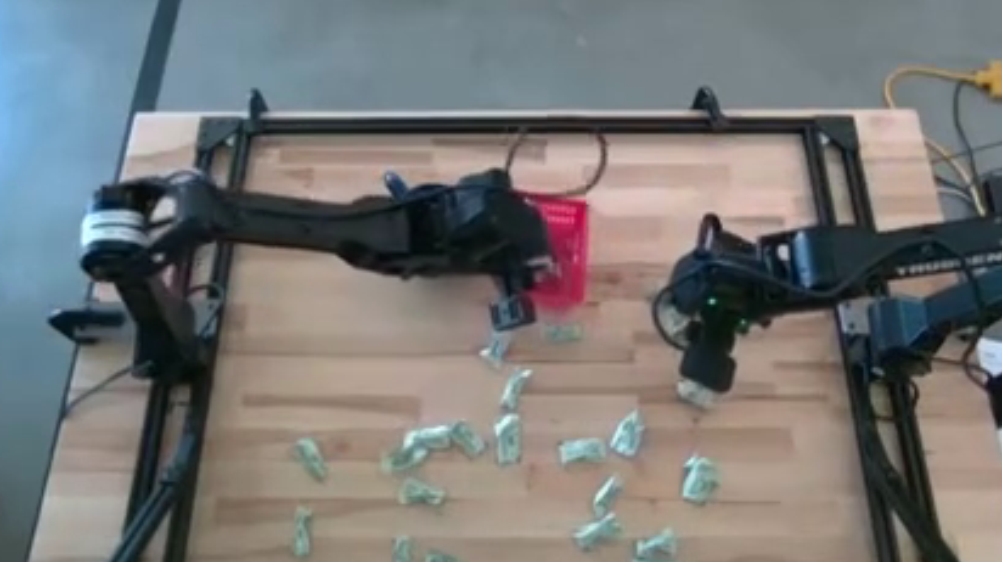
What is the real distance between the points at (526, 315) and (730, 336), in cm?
24.1
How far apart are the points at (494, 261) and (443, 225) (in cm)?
9.5
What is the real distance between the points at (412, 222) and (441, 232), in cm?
3.1
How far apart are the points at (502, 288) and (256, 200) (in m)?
0.30
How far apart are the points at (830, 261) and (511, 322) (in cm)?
34.1
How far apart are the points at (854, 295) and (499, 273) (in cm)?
37.6
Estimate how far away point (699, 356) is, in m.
0.86
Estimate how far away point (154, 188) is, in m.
0.69
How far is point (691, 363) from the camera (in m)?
0.86
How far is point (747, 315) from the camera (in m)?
0.84
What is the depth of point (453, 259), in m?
0.81
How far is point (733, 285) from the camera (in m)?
0.77
